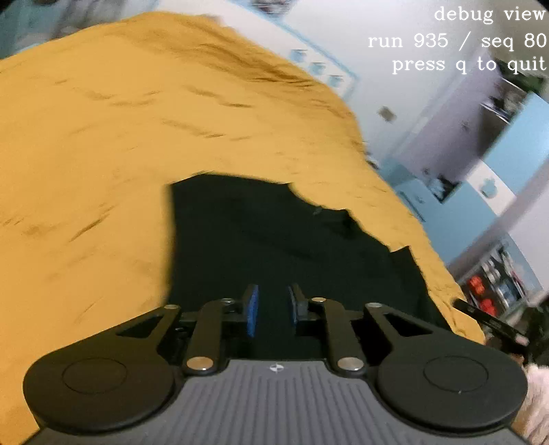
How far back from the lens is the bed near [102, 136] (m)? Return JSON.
{"value_m": 0.31}
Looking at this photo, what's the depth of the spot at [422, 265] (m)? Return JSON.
{"value_m": 0.69}
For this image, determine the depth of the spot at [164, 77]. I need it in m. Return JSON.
{"value_m": 0.65}
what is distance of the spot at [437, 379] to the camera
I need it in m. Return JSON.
{"value_m": 0.05}
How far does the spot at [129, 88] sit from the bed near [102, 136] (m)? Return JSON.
{"value_m": 0.26}
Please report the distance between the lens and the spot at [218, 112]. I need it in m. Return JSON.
{"value_m": 0.66}
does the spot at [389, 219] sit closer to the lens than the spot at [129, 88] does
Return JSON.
{"value": false}
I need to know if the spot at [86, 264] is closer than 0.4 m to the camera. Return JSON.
{"value": true}
